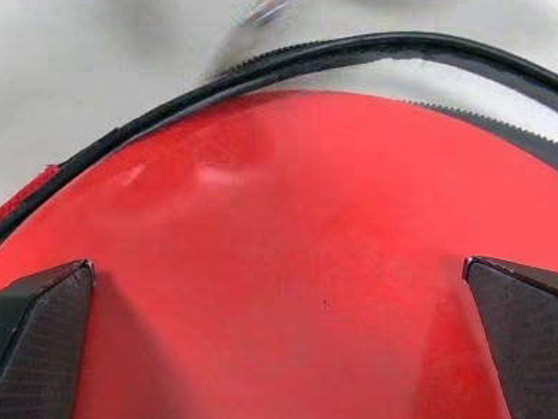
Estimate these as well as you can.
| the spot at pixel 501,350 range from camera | 3.6 inches |
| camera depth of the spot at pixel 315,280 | 4.3 inches |
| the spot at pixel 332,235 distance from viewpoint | 4.4 inches |
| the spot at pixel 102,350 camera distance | 3.7 inches |
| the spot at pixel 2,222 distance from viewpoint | 4.3 inches |
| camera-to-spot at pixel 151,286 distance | 4.1 inches |
